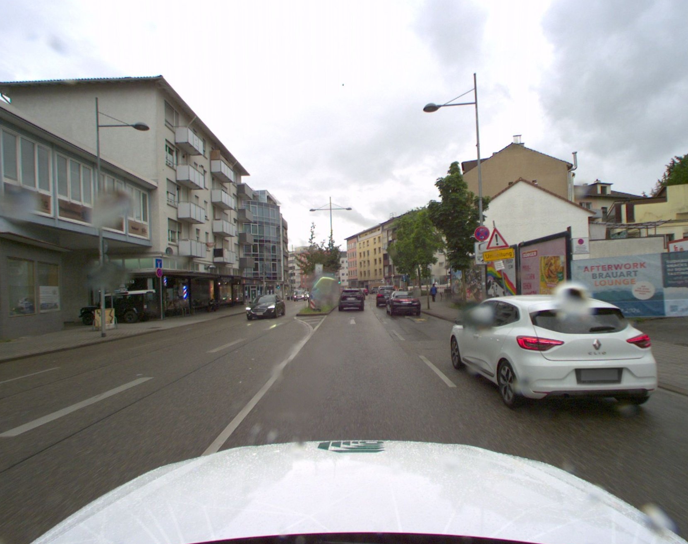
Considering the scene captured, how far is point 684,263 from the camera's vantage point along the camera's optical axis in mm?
10968

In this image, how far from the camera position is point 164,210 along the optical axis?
2827cm

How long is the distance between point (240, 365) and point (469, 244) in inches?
506

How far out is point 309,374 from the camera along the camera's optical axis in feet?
23.3

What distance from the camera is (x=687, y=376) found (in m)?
6.13

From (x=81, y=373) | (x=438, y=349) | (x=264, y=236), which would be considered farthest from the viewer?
(x=264, y=236)

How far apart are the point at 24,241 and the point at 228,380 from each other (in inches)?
635

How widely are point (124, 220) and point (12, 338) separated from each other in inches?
399

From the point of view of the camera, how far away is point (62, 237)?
2216 centimetres

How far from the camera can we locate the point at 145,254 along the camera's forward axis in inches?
1077

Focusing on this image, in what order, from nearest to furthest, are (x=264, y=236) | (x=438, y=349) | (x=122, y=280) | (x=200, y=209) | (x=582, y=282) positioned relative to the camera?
(x=438, y=349)
(x=582, y=282)
(x=122, y=280)
(x=200, y=209)
(x=264, y=236)

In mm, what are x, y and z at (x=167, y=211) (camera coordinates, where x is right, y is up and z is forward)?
(-12542, 4207, 28772)

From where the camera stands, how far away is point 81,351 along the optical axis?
1237cm

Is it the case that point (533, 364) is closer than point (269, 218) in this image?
Yes

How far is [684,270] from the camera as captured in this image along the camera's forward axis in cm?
1096

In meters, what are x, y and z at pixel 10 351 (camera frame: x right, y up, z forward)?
(-10.52, -2.48, 12.61)

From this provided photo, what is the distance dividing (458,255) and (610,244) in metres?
21.7

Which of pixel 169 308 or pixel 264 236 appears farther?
pixel 264 236

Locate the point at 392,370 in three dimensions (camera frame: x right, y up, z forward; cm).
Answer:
(89, -181, 735)

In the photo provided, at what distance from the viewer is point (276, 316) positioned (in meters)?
24.5

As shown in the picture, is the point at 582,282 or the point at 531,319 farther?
the point at 582,282

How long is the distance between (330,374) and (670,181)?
64.7 meters

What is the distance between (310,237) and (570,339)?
2255 cm
